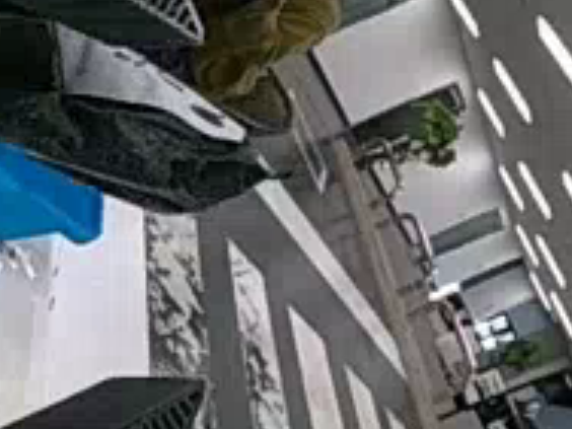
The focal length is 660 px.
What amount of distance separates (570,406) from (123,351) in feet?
22.28

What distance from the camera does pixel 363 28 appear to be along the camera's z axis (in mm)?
7967

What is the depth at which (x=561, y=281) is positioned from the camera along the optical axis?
7.55m

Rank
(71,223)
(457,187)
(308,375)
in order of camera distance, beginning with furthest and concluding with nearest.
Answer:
(457,187)
(308,375)
(71,223)

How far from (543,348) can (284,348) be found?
5.36 metres

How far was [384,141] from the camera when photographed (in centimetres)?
822.3

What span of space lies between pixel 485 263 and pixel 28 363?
806.9 centimetres

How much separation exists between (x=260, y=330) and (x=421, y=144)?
520.9 cm

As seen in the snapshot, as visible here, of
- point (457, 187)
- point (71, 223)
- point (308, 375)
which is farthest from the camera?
point (457, 187)

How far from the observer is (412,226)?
8.33 m

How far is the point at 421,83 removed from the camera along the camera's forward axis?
8023 millimetres

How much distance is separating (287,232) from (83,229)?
14.103 feet

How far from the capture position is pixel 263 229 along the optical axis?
14.130 feet

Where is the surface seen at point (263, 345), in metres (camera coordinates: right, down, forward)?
(-0.094, 0.645, 3.371)

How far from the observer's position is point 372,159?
8.31 meters

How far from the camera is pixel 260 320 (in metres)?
3.47

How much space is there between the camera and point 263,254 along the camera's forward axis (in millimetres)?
4060

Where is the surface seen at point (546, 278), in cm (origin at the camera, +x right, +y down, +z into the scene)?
(323.0, 80.9, 780.9)

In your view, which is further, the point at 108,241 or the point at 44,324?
the point at 108,241

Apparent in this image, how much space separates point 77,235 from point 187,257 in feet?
8.06

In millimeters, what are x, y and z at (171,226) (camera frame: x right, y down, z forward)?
(-462, 51, 2995)

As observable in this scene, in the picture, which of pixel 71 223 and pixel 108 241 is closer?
pixel 71 223

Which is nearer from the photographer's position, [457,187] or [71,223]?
[71,223]
